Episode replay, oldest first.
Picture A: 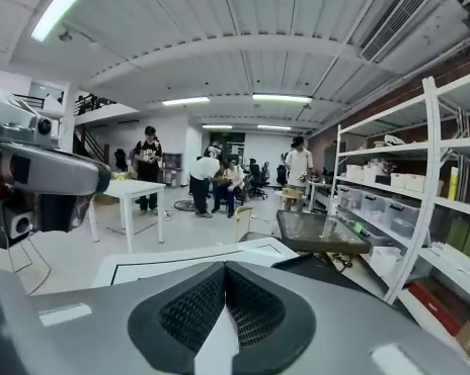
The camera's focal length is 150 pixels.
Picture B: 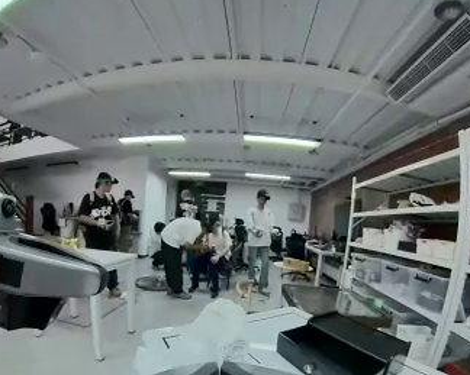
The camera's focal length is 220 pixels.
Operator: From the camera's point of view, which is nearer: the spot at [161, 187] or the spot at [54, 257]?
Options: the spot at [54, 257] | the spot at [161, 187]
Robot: the spot at [54, 257]
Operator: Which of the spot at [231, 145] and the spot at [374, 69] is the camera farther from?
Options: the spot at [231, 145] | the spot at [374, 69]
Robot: the spot at [231, 145]
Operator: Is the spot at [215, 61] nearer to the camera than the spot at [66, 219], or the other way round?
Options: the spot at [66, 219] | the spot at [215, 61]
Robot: the spot at [215, 61]
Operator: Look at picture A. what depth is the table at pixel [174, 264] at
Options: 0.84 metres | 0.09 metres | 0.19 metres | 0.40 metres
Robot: 0.40 metres
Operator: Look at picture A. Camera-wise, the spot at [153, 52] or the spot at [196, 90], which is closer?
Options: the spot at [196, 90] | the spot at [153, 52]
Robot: the spot at [153, 52]
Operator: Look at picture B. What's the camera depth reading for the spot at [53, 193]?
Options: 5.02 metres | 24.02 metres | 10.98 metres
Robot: 5.02 metres
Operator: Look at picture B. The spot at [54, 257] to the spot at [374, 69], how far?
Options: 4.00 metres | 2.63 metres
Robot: 2.63 metres
